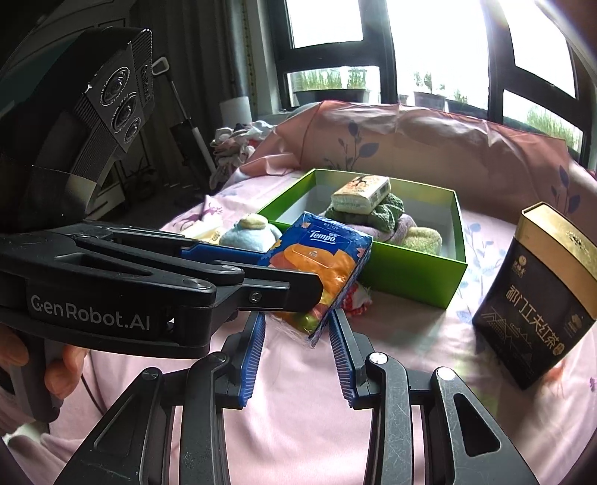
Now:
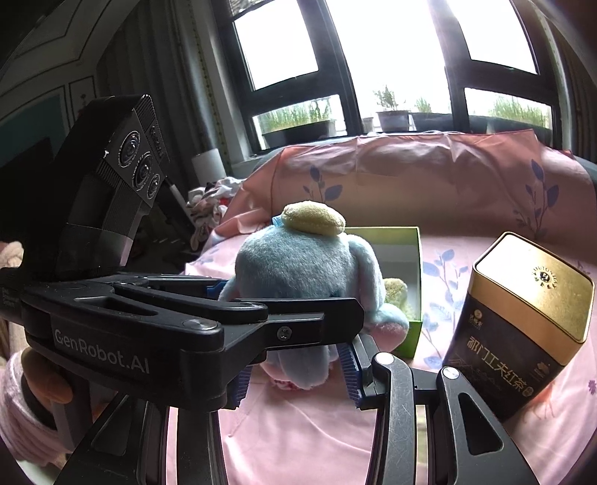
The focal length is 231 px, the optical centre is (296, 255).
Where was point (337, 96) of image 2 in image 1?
[377, 68]
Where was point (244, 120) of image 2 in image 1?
[279, 75]
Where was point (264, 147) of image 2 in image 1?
[294, 105]
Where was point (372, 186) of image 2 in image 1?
[409, 150]
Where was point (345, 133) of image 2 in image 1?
[379, 105]
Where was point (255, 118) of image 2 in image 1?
[289, 74]
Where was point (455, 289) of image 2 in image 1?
[482, 257]
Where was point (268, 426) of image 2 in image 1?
[293, 362]
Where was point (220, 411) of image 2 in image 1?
hidden
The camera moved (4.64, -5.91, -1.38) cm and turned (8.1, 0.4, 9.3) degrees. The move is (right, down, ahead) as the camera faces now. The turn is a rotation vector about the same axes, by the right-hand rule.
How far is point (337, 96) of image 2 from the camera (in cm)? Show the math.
In image 1: (377, 68)
Lens distortion: too large to triangulate
Estimated depth ≈ 99.0 cm
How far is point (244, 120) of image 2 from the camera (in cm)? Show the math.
In image 1: (279, 75)
Lens distortion: too large to triangulate
Estimated depth ≈ 126.2 cm
